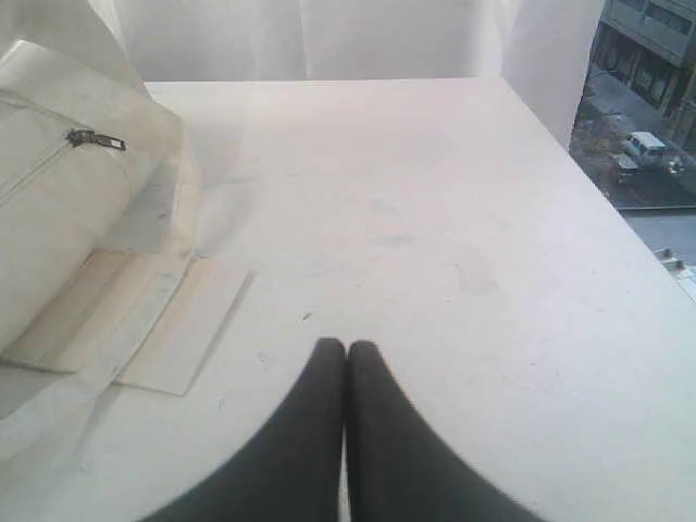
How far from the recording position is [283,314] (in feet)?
1.184

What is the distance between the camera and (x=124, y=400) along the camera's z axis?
0.306 metres

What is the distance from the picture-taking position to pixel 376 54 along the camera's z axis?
2.523 feet

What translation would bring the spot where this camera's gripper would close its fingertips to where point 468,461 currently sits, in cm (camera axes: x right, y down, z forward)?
(6.3, 8.3, 15.6)

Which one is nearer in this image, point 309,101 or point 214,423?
point 214,423

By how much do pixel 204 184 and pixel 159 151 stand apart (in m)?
0.071

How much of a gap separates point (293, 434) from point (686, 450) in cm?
28.8

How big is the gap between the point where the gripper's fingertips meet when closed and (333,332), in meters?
0.230

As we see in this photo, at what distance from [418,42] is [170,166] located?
42.3cm

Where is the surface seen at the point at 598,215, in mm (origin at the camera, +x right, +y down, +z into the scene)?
(215, -19, 461)

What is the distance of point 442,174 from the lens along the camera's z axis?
1.695ft

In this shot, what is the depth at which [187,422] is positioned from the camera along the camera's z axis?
0.295 m

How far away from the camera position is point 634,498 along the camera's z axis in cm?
26.2

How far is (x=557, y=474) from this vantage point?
27.1 cm

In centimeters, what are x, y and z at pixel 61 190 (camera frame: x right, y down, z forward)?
(-18.6, -3.1, 35.3)

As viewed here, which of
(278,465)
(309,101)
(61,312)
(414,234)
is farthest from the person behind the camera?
(309,101)

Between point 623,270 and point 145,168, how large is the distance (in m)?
0.382

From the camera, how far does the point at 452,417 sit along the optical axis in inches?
11.73

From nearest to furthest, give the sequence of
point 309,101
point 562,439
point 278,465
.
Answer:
point 278,465 → point 562,439 → point 309,101

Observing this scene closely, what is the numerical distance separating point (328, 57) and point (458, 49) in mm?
186

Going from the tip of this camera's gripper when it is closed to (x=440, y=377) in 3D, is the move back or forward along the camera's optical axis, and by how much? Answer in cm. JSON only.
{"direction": "forward", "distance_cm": 19.9}

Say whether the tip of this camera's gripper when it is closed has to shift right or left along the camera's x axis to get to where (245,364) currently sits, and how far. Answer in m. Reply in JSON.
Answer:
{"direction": "left", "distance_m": 0.061}

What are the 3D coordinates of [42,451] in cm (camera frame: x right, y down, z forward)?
(-15.7, 11.1, 28.0)

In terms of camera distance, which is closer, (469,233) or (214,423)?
(214,423)

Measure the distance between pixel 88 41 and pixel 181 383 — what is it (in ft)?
0.866

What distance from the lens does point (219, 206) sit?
46.9cm
